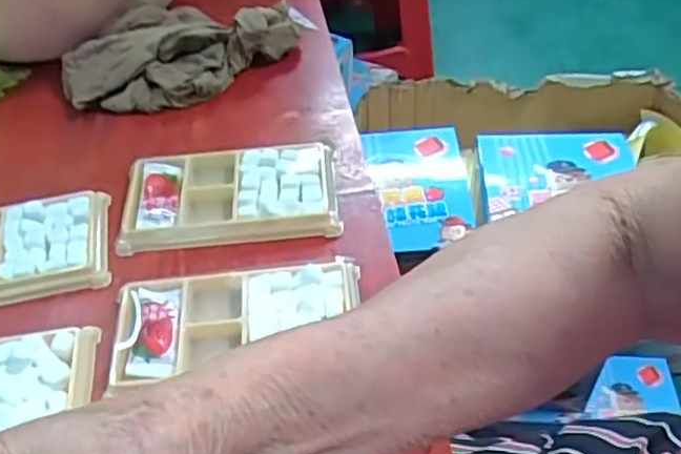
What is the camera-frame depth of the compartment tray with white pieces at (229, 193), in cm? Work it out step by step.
Opposite edges: (123, 207), (335, 189)
Actual size parallel to the image plane ≈ 13.6 cm
Size in pixels = √((335 - 123)² + (207 - 189)²) = 213 px
Focal length ≈ 700 px
Distance from the camera = focal length · actual size / size in pixels = 700 · 13.6 / 213 = 44.7 cm
